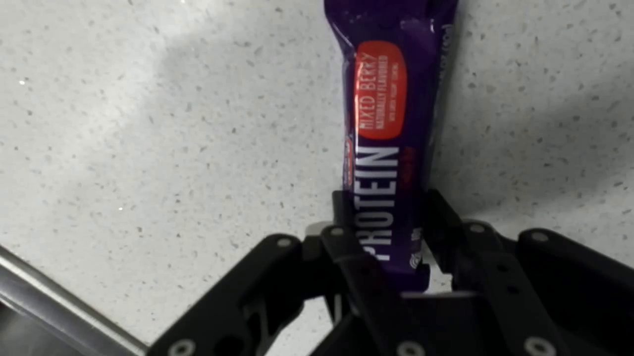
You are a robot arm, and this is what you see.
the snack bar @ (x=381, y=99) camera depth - 13.5 cm
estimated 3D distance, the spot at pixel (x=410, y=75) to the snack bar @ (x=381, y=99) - 1.3 cm
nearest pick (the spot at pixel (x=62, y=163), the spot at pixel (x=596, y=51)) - The spot at pixel (x=596, y=51)
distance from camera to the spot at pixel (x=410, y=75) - 13.2 cm
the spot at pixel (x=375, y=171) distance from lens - 14.6 cm
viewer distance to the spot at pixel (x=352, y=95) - 13.6 cm
